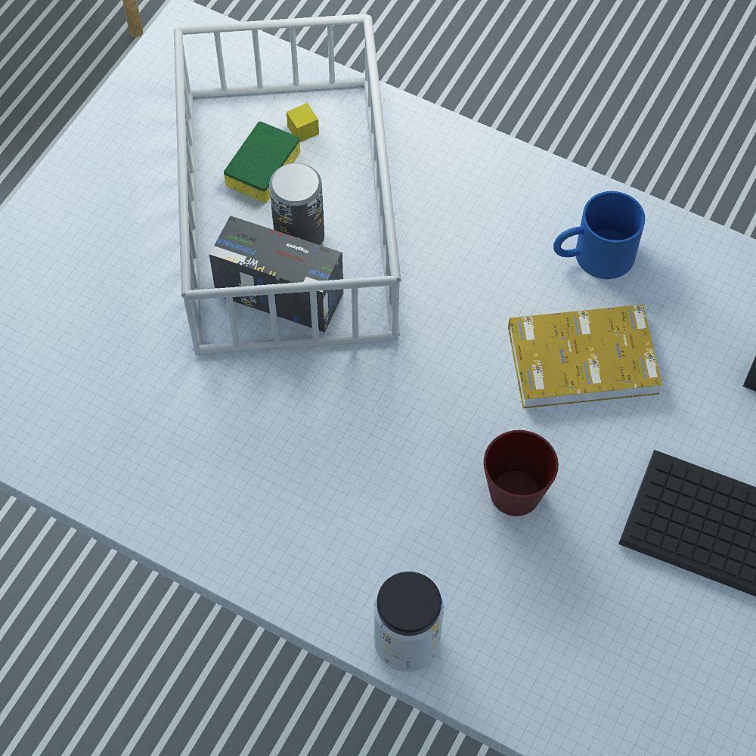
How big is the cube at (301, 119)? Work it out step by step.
True size ≈ 4.5 cm
Opposite edges: (296, 107), (309, 138)
Size in pixels = √((309 − 296)² + (138 − 107)²) = 34 px
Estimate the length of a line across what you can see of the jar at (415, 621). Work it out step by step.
True size ≈ 7.2 cm
Opposite edges: (374, 621), (441, 621)
Size in pixels = 441 − 374 = 67 px
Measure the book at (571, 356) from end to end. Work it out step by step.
True size ≈ 17.6 cm
Opposite edges: (514, 363), (653, 348)
Size in pixels = √((653 − 514)² + (363 − 348)²) = 140 px
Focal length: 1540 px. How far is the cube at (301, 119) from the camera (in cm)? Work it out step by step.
Distance from the camera = focal length × true size / size in pixels = 1540 × 4.5 / 34 = 203.8 cm
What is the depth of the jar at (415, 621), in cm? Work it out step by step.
Distance from the camera = focal length × true size / size in pixels = 1540 × 7.2 / 67 = 165.5 cm
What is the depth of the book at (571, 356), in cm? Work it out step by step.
Distance from the camera = focal length × true size / size in pixels = 1540 × 17.6 / 140 = 193.6 cm
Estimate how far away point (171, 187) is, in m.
2.066
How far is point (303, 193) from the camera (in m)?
1.911
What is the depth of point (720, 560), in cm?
178.7
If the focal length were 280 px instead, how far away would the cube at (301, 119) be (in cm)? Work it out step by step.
Distance from the camera = focal length × true size / size in pixels = 280 × 4.5 / 34 = 37.1 cm
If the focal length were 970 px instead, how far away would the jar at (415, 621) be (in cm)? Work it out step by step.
Distance from the camera = focal length × true size / size in pixels = 970 × 7.2 / 67 = 104.2 cm
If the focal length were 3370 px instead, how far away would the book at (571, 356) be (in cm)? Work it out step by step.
Distance from the camera = focal length × true size / size in pixels = 3370 × 17.6 / 140 = 423.7 cm
